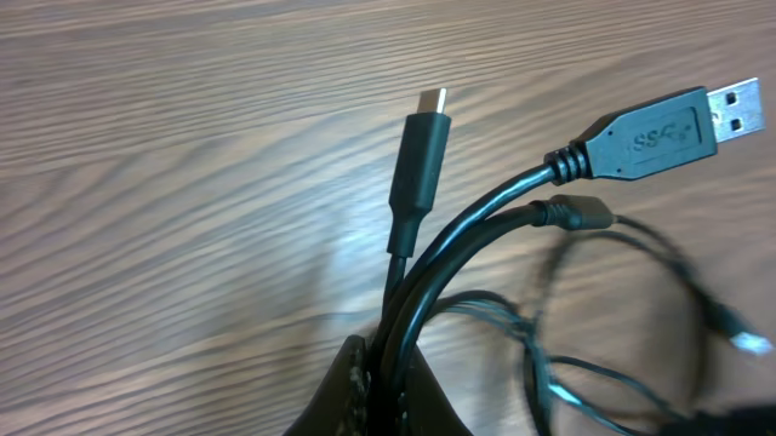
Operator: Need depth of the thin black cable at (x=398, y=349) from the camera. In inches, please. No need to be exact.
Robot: around 3 in
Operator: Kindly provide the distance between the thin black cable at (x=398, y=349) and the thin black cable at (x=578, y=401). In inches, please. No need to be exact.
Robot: around 9 in
